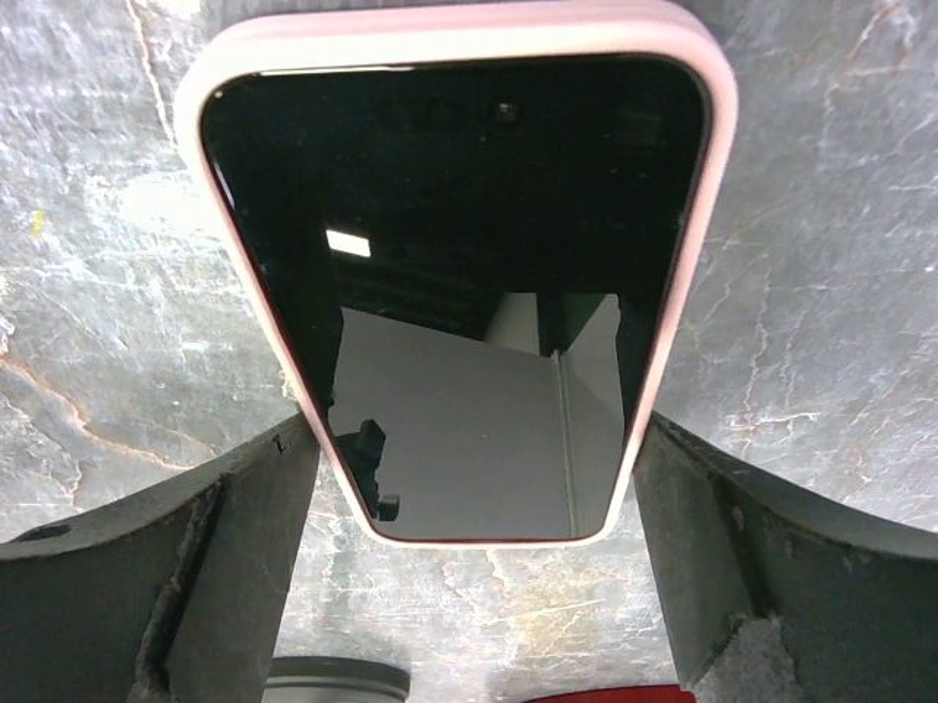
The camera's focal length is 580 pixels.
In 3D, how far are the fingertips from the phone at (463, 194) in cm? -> 7.8 centimeters.
